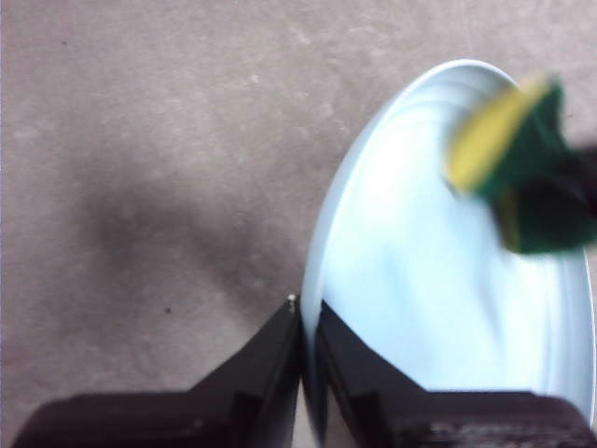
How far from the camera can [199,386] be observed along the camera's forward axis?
8.0 centimetres

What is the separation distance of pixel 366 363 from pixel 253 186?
26.6cm

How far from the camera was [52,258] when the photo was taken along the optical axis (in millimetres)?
284

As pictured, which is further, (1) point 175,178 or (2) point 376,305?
(1) point 175,178

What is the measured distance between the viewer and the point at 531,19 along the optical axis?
547 mm

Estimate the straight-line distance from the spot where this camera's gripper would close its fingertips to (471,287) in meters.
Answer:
0.097

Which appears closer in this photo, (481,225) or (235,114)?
(481,225)

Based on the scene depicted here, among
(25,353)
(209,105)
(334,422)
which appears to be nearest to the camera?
(334,422)

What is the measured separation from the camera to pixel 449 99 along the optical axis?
17.8cm

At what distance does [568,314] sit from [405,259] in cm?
11.7

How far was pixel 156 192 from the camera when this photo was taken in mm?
319

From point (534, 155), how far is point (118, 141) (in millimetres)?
286

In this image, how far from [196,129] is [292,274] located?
146mm

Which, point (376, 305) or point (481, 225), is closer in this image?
point (376, 305)

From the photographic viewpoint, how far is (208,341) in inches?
11.23

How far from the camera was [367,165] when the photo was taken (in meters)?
0.155

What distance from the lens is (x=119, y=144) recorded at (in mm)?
330

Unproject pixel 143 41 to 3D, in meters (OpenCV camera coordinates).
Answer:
(-0.144, -0.162, 0.377)

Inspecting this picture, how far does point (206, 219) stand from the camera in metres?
0.319

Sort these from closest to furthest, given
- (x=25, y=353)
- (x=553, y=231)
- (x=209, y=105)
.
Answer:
1. (x=553, y=231)
2. (x=25, y=353)
3. (x=209, y=105)

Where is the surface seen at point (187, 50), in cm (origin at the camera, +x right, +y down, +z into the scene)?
(-10.6, -15.8, 38.5)

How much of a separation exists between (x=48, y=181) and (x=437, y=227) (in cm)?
27.2

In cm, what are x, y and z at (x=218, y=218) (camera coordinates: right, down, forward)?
(-6.6, -0.4, 32.2)

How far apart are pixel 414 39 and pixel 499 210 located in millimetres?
332

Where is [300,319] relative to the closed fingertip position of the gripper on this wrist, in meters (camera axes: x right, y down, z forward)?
(-0.001, -0.001, -0.016)

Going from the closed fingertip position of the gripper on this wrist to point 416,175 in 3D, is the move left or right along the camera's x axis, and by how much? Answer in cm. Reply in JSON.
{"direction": "right", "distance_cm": 4.6}

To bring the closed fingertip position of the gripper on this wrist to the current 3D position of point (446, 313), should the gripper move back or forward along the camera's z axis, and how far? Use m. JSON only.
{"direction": "forward", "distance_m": 0.049}
